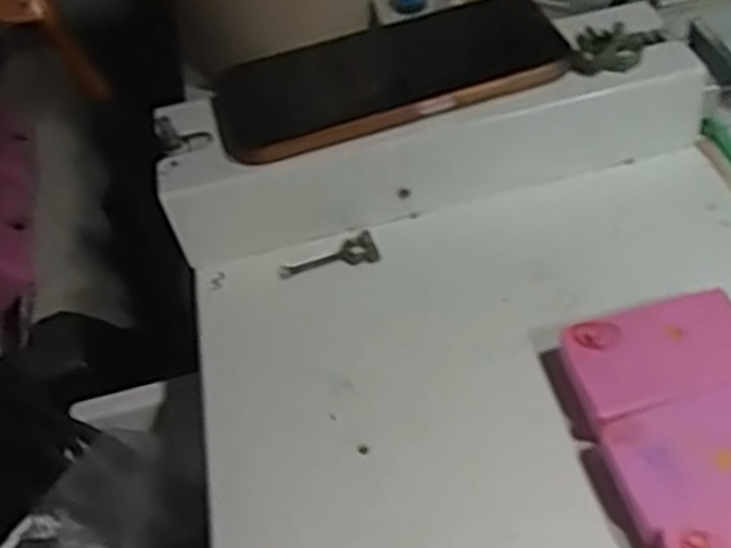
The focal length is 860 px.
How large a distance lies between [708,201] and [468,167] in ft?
0.38

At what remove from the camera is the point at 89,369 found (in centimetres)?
49.1

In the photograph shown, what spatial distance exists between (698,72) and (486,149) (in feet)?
0.36

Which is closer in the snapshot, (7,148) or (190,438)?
(190,438)

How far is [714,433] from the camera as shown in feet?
0.93

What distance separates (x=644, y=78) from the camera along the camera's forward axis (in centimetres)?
39.7

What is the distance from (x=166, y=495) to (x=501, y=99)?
233 millimetres

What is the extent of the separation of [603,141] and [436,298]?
0.389 ft

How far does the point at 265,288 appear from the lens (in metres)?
0.41

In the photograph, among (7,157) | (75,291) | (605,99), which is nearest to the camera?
(605,99)

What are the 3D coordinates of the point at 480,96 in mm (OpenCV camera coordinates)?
(54, -82, 399)

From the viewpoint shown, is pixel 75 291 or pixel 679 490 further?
pixel 75 291

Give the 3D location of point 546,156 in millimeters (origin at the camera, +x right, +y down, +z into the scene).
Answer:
(88, -57, 413)

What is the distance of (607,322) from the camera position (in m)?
0.33

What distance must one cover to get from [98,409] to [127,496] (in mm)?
51

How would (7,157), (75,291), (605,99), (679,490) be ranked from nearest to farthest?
(679,490), (605,99), (75,291), (7,157)

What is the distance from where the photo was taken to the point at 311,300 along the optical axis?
1.298ft

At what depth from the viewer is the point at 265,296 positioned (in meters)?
0.40

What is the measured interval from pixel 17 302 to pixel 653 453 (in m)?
0.39

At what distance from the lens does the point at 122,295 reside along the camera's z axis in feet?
1.81

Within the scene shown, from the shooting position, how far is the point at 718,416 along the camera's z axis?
28.9 cm

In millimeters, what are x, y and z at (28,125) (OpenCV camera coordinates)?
(-226, -101, 637)

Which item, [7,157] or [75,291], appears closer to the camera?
[75,291]
